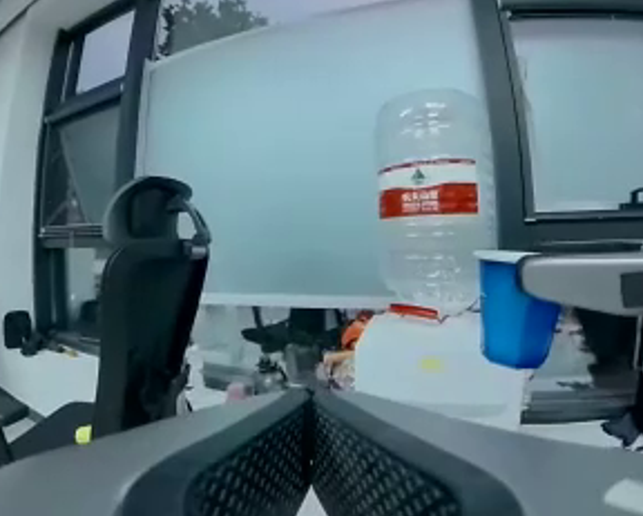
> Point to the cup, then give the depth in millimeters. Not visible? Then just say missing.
<512, 307>, 215 millimeters
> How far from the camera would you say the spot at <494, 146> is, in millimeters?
1001
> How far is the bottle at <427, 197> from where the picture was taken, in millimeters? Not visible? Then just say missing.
580
